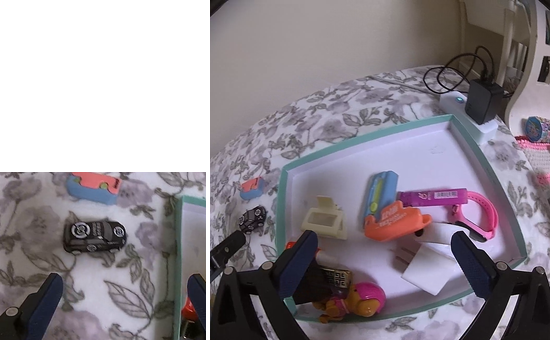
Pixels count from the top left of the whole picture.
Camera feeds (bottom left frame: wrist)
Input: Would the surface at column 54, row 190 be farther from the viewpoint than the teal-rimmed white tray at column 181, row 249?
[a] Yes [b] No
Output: [a]
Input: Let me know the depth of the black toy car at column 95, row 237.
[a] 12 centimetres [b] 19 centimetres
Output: [b]
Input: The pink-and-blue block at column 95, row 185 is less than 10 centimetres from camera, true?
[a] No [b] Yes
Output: [a]
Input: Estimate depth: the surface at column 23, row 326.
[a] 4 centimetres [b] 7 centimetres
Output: [b]
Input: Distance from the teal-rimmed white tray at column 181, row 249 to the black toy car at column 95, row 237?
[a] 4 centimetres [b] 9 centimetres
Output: [b]
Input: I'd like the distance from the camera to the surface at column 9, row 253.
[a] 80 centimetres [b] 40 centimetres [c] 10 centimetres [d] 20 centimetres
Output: [d]
